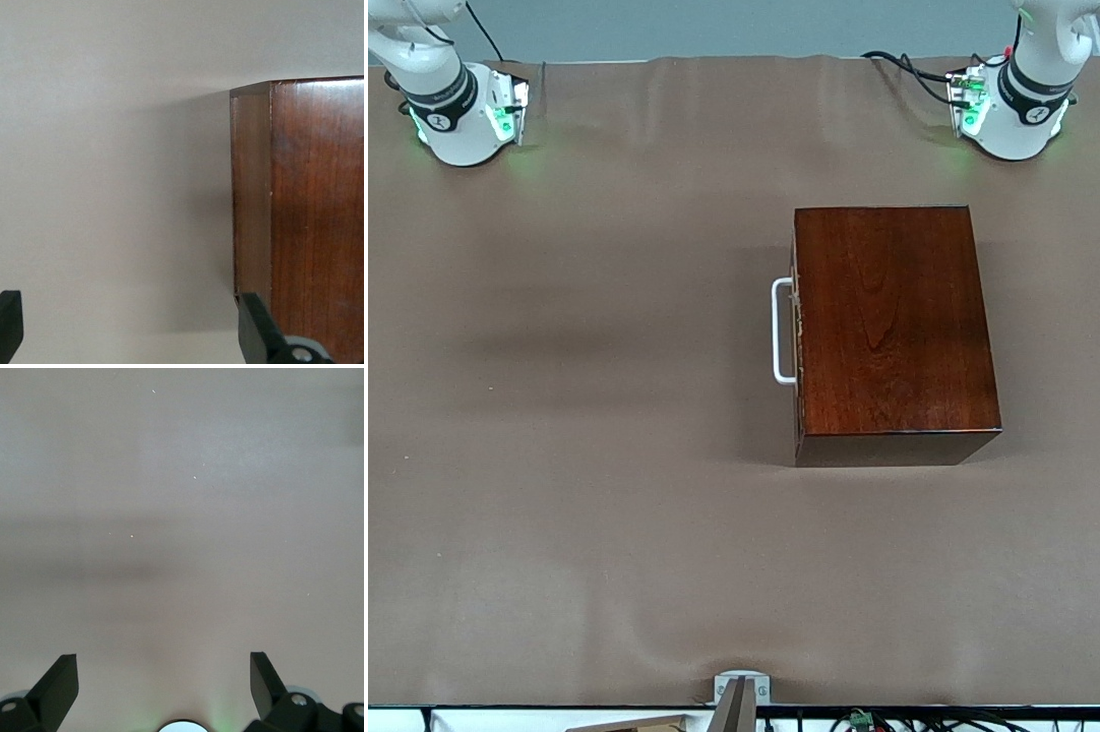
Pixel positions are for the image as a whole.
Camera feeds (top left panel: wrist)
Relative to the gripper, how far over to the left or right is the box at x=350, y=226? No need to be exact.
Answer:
Right 22 cm
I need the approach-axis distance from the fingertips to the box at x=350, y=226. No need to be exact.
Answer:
22 cm
